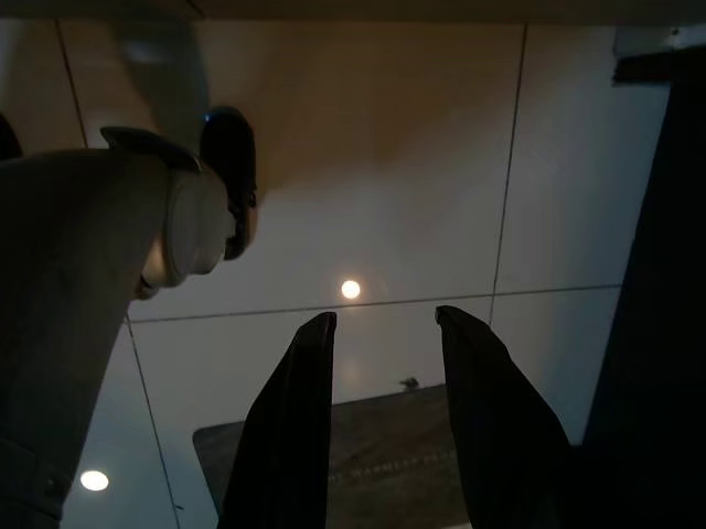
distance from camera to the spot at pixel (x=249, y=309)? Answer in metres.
0.63 m
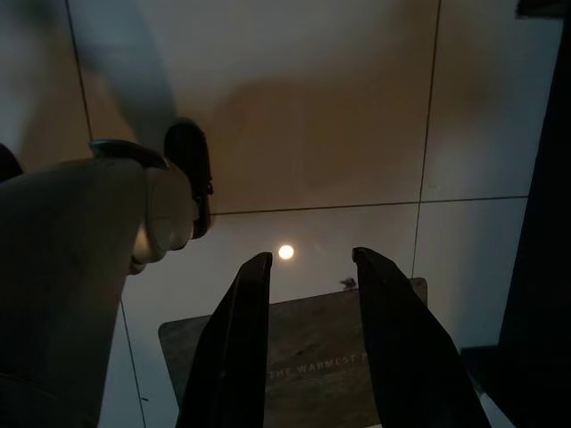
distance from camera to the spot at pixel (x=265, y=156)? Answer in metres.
0.58 m
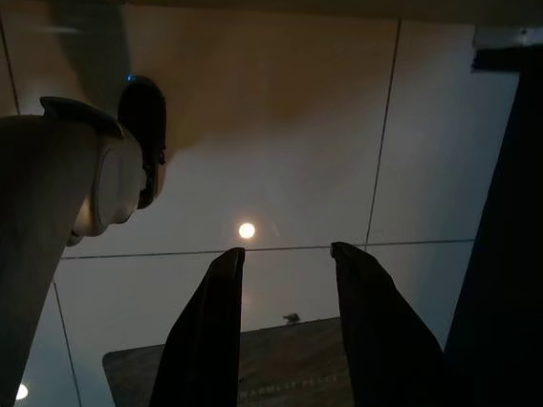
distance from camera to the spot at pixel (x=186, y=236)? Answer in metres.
0.62 m
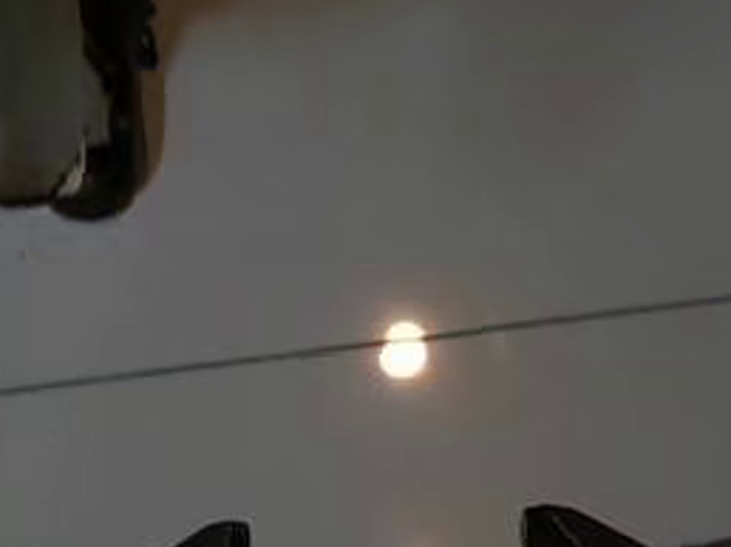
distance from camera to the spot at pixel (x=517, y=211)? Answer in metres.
0.59 m
